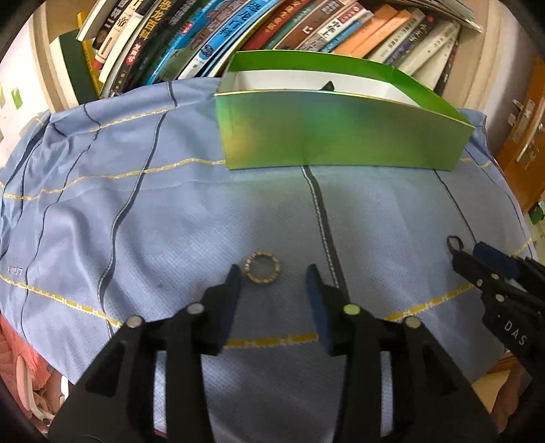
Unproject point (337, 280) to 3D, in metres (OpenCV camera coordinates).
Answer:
(0.042, 0.042, 0.129)

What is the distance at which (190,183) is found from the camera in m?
0.175

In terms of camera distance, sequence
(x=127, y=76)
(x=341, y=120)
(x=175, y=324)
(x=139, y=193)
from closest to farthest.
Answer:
(x=175, y=324)
(x=341, y=120)
(x=139, y=193)
(x=127, y=76)

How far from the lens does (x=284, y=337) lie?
0.107 meters

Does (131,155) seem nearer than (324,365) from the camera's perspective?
No

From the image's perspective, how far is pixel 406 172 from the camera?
19.0 centimetres

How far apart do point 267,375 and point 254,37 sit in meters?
0.391

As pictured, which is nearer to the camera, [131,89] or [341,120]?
[341,120]

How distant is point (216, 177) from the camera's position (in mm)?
180

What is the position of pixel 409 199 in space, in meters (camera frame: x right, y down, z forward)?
(0.131, -0.017, 0.168)

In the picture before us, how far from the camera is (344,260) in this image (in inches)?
5.38

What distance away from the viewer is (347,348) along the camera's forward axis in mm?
65

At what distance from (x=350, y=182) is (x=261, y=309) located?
130 mm

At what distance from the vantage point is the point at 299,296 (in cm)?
12.2

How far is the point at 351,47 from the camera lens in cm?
24.6

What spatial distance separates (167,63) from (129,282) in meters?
0.325

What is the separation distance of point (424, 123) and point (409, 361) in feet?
0.633

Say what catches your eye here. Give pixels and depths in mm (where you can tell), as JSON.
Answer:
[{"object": "gold ring", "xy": [263, 266]}, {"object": "blue cloth", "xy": [170, 222], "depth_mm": 151}]
